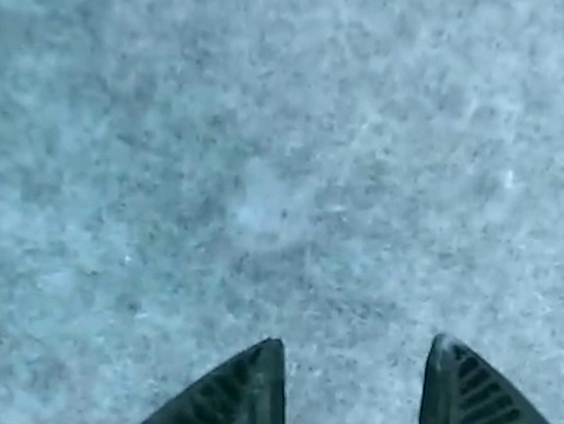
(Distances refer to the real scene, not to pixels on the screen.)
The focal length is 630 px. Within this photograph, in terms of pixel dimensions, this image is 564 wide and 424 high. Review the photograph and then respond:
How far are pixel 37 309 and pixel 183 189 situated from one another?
0.130 ft

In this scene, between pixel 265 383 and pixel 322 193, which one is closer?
pixel 265 383

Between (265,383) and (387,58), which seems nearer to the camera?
(265,383)

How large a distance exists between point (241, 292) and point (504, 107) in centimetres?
6.7

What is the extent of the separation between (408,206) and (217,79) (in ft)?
0.15

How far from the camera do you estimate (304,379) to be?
0.14 meters

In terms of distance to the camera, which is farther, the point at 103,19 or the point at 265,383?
the point at 103,19

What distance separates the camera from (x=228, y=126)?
13.1 centimetres

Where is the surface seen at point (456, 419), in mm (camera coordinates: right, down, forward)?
(27, 33, 97)

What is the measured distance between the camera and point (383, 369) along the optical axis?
0.13 metres

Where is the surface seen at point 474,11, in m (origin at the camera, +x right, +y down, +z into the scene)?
(0.039, -0.040, 0.127)

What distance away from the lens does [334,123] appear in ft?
0.43

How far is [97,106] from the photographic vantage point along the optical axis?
0.13 m

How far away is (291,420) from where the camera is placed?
0.14m

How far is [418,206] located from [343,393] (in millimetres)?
44

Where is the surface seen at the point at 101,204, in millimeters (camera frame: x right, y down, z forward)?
(-37, -1, 134)

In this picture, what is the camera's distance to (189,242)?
0.439 feet

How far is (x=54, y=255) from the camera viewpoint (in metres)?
0.14

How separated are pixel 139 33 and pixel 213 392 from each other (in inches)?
2.82

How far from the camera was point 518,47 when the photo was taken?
12.7cm
